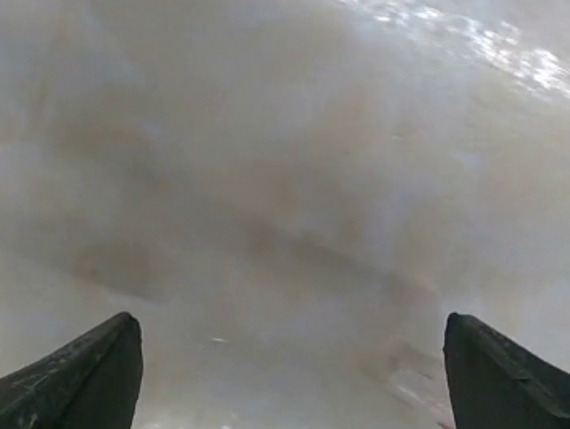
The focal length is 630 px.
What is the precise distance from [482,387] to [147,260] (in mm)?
85

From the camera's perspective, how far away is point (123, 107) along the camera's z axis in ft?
0.491

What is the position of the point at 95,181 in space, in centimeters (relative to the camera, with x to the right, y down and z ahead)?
(-4.5, -0.8, 15.4)

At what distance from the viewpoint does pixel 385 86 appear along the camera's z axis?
146mm

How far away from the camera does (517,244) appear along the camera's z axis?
153mm

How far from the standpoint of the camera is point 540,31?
143mm

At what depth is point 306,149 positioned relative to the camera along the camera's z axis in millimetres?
150

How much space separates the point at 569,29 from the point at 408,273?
0.067m

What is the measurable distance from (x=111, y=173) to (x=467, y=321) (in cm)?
9.0

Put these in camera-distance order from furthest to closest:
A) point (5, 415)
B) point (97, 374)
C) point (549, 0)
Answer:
1. point (549, 0)
2. point (97, 374)
3. point (5, 415)

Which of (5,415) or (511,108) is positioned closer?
(5,415)

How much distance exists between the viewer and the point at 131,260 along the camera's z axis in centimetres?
15.8

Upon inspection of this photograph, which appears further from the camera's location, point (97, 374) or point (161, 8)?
point (161, 8)

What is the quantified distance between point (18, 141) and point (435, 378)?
4.68 inches

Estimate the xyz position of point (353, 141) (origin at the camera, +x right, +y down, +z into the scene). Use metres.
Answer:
(0.016, -0.017, 0.149)

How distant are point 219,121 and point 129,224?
0.111ft

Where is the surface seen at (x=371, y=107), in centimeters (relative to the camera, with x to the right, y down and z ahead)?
(2.0, -2.5, 14.8)

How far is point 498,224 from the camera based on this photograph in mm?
152

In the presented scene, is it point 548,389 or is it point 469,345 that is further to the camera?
point 469,345

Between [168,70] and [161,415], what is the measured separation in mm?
89

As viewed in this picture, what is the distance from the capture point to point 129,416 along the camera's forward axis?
0.140 m

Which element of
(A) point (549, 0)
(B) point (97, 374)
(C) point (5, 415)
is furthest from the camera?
(A) point (549, 0)

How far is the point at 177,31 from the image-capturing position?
0.146m
